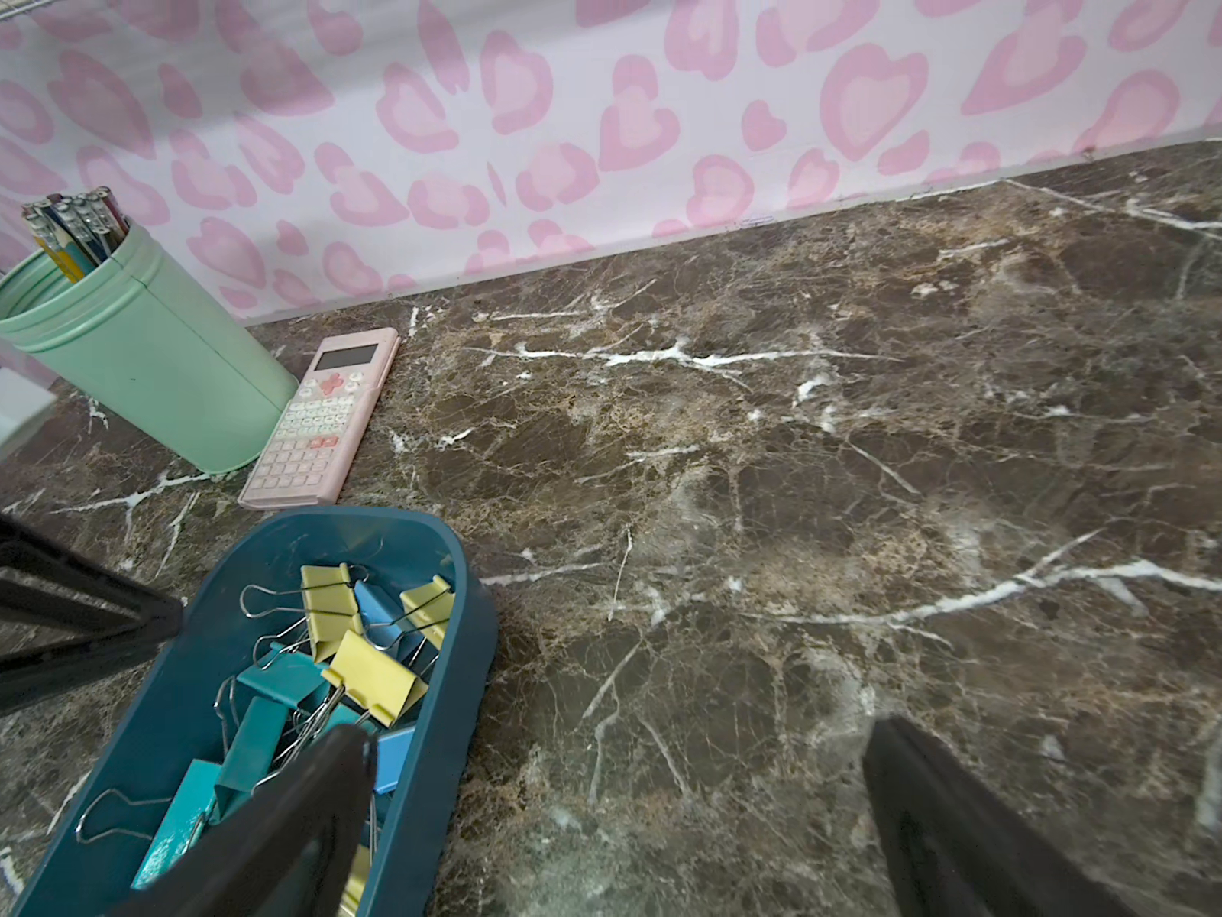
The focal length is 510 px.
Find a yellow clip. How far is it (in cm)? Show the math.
Location: (381, 685)
Edges: (355, 701), (390, 657)
Size in pixels = √((390 − 355)² + (701 − 657)²) = 56 px
True size ≈ 2.9 cm
Depth = focal length × true size ÷ size in pixels = 510 × 2.9 ÷ 56 = 26.4 cm
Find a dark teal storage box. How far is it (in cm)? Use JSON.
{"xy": [167, 733], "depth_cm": 26.4}
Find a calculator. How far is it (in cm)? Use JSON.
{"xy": [305, 463], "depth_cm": 39.1}
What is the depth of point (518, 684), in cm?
27.8
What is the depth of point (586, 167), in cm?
44.8
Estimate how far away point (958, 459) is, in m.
0.282
